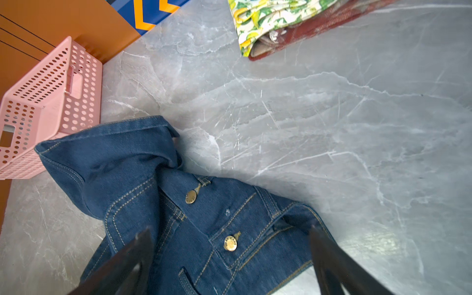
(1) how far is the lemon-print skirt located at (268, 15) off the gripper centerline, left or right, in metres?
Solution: 0.053 meters to the right
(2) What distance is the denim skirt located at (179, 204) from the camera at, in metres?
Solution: 0.239 meters
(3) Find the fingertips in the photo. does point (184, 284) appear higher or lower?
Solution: Lower
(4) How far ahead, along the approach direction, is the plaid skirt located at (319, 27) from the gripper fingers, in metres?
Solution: 0.220 meters
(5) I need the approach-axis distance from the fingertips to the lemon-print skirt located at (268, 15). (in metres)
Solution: 0.203 meters
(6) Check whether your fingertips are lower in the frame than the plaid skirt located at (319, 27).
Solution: Yes
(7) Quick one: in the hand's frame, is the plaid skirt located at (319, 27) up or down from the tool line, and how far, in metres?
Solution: 0.119 meters up
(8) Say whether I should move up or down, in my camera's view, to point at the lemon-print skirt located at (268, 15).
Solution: Up
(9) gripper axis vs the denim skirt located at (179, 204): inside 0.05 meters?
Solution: No
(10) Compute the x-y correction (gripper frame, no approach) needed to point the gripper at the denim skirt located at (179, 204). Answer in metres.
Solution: 0.072 meters to the left; 0.094 meters down
